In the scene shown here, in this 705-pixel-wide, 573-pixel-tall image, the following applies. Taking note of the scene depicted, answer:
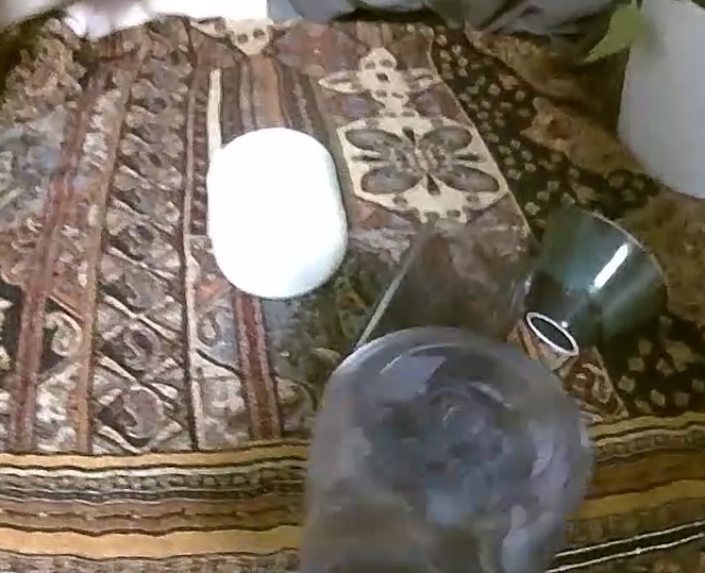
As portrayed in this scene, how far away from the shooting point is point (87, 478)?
0.256 metres

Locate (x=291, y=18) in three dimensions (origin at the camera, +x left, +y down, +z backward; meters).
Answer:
(0.050, -0.226, -0.514)

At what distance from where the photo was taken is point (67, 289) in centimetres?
33.3

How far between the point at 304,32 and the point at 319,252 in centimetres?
27.8

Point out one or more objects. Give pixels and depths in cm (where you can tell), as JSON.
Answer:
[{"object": "clear cup", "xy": [441, 508]}, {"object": "tinted square glass", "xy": [447, 280]}, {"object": "white cup", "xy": [277, 226], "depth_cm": 29.9}, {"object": "dark green cup", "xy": [601, 280], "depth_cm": 30.0}]

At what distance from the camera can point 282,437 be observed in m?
0.277

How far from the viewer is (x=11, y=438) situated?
0.877 feet

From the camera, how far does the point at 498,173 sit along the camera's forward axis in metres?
0.437

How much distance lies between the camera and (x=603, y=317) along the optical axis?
303 millimetres

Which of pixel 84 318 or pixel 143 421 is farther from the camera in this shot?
pixel 84 318

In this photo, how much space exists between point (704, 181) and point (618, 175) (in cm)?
7.5

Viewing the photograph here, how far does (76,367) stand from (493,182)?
0.280 m

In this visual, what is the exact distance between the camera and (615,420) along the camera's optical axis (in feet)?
0.985

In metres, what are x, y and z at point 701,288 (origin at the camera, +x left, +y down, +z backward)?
(-0.220, -0.010, -0.380)

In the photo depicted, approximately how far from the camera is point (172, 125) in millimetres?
449

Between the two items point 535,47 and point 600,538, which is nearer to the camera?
point 600,538

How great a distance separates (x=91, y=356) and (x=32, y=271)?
7.9cm

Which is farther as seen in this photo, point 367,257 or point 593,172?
point 593,172
